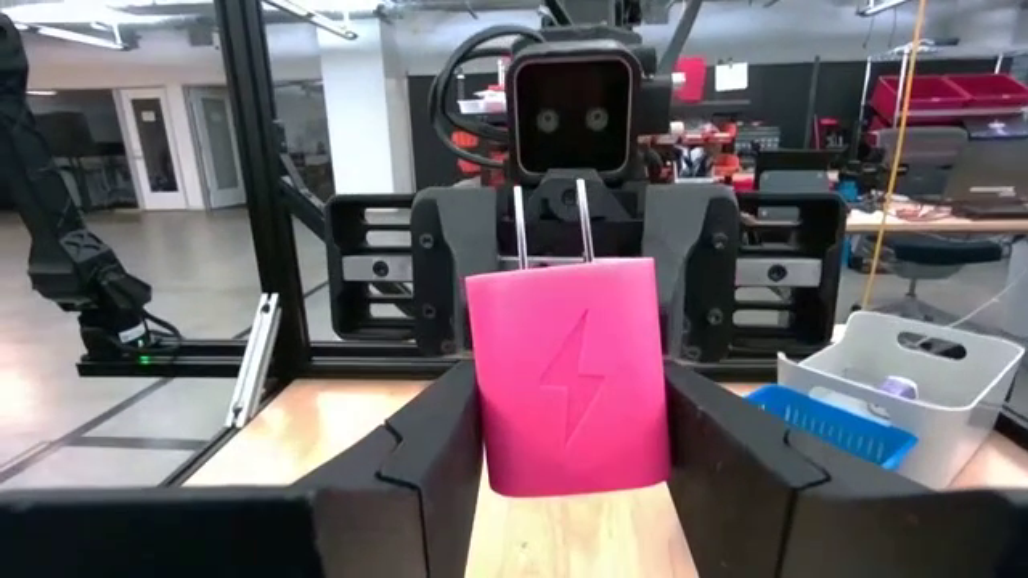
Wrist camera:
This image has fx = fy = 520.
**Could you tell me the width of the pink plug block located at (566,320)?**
3.1 cm.

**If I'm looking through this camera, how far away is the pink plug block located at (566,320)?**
8.5 cm.

